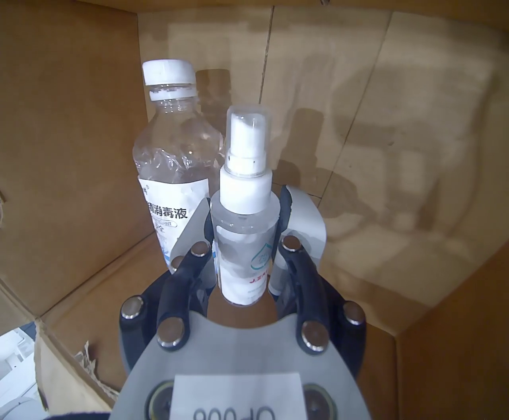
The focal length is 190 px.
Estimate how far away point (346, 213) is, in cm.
13.7
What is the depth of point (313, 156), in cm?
12.9
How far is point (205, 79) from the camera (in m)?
0.139
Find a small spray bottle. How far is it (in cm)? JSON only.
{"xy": [244, 207], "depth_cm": 8.9}
